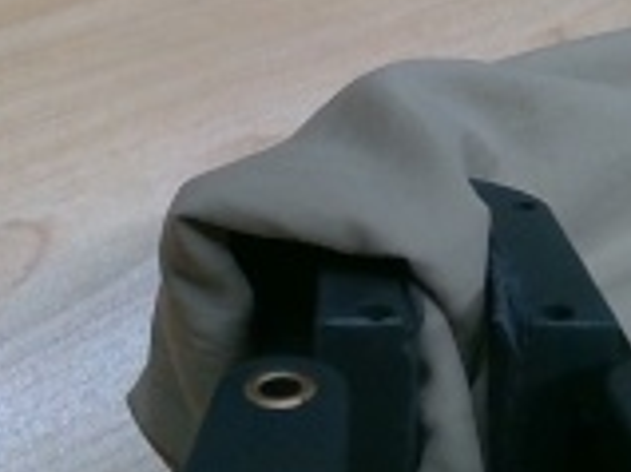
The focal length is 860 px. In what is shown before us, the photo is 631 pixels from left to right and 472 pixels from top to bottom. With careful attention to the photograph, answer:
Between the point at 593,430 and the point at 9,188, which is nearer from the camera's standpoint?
the point at 593,430

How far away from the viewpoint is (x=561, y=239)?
0.095m

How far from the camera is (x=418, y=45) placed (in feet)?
0.670

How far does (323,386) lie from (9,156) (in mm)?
118

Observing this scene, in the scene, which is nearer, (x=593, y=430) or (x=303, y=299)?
(x=593, y=430)

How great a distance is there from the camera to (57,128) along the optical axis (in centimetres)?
17.6

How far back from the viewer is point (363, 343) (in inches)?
3.16

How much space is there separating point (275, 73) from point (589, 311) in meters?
0.125

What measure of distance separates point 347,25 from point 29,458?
119 mm

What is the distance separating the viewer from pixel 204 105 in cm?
18.5

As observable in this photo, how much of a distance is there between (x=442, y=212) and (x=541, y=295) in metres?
0.016

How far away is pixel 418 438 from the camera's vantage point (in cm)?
8.4

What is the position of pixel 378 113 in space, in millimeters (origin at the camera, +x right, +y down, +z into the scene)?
(8, -16, 108)

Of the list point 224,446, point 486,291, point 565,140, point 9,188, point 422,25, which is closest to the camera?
point 224,446

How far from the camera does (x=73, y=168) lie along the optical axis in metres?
0.171

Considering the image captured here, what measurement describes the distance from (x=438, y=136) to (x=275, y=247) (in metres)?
0.027

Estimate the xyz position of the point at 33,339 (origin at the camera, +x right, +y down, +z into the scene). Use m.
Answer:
(-0.049, 0.018, 0.153)

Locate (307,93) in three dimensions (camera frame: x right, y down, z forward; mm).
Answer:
(-2, -32, 191)

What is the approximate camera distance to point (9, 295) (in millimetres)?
156

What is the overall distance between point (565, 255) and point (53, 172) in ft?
0.367

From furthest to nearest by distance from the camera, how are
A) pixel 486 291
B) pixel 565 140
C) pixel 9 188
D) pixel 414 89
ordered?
1. pixel 9 188
2. pixel 565 140
3. pixel 414 89
4. pixel 486 291

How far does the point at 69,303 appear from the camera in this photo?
0.516ft

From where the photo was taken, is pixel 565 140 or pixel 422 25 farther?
pixel 422 25
